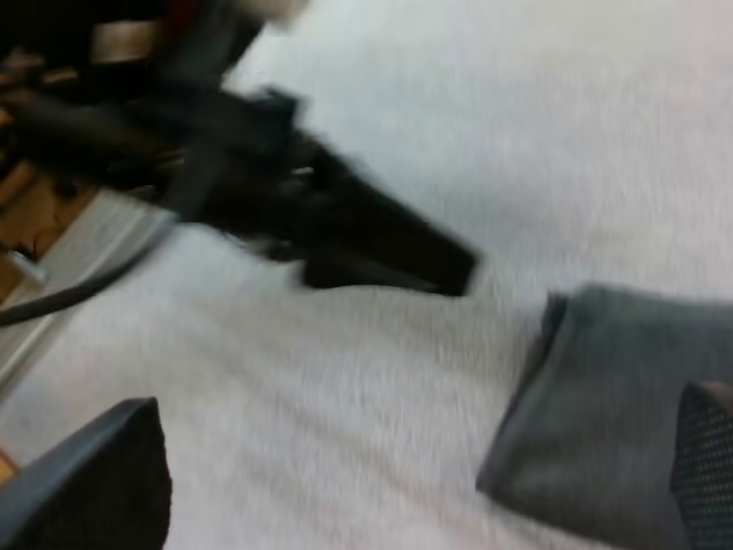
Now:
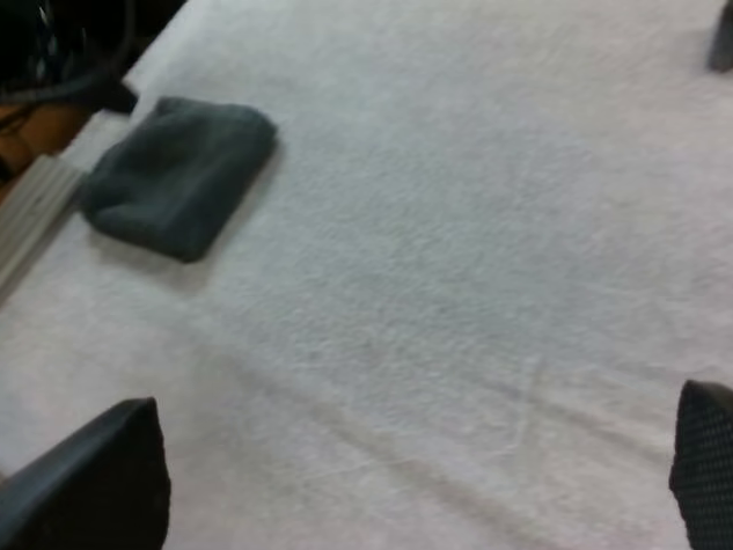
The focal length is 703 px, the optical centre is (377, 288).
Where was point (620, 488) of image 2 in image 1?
out of view
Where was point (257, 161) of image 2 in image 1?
hidden
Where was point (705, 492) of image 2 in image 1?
on the gripper
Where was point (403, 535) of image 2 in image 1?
out of view
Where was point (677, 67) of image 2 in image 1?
out of view
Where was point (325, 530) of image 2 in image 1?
out of view
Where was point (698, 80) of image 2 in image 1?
out of view
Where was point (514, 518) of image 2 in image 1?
out of view
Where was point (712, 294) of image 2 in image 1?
out of view
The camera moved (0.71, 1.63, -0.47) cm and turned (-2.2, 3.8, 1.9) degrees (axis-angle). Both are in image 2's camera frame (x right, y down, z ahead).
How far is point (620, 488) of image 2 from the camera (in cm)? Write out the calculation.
In image 1: out of view, so can't triangulate
Depth ≈ 36.9 cm
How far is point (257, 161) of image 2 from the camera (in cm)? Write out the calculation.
In image 1: hidden, so can't triangulate
Depth ≈ 59.5 cm
